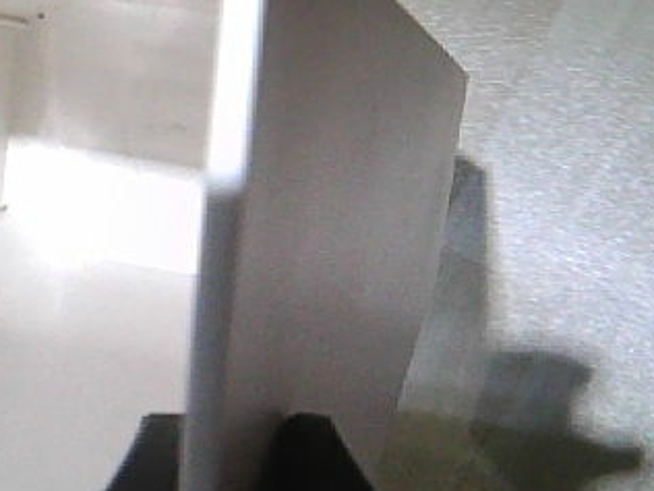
Question: 3.3 inches — is the point at column 257, row 344 closer than that to the camera?
Answer: no

Question: If you measured straight from the point at column 270, row 208 to the point at column 257, row 344 with a ruler, what would you get?
Answer: Roughly 0.6 inches in a straight line.

Question: Tell me how far into the scene the point at column 263, row 444 sits, measured from the camera.
Answer: I'd estimate 4.3 inches.

Question: In this photo, does the point at column 261, row 63 lie less than 5 inches from the point the shot was taken from?
Answer: yes

Question: What's the straight distance from the point at column 214, row 224 over to the point at column 77, row 94?
Answer: They're about 20.4 inches apart.

Question: what is distance between the point at column 263, row 444 and the point at column 261, row 63
Answer: My estimate is 1.6 inches.

